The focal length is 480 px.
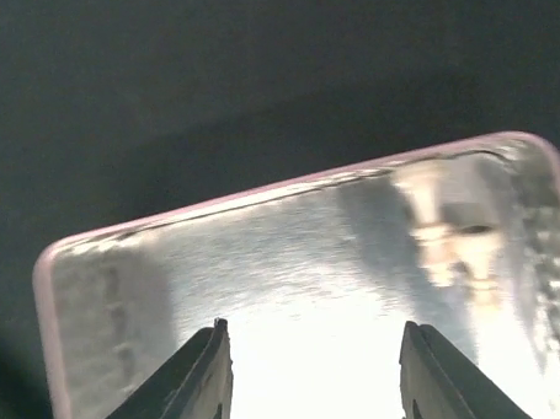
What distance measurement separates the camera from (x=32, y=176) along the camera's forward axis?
0.223m

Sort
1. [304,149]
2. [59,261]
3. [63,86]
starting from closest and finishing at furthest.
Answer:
[59,261] → [304,149] → [63,86]

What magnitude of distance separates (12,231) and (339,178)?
0.151 metres

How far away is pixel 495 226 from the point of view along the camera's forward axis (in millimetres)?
182

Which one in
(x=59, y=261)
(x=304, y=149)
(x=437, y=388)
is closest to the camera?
(x=437, y=388)

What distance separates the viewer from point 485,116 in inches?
7.31

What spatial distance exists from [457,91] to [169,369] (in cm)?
16.1

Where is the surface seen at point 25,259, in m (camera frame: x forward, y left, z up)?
(0.223, 0.115, -0.023)

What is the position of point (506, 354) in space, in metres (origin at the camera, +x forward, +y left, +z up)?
(0.181, -0.086, -0.055)

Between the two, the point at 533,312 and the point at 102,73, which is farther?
the point at 102,73

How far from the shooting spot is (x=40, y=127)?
0.223 meters

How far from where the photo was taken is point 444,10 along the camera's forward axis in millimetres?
189

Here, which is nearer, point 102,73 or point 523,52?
point 523,52

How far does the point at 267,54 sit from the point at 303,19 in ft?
0.070

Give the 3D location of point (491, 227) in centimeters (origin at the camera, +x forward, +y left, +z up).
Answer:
(18.2, -8.2, -0.7)

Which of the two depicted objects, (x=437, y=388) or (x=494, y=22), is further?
(x=494, y=22)

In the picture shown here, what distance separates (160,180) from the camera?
21.1 cm

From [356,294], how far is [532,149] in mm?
85

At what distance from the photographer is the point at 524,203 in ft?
0.588

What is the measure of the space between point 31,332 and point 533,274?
214 millimetres

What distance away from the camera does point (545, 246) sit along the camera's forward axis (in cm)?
16.8

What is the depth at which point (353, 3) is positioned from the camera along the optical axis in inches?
7.74

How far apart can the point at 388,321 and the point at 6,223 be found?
0.175 m
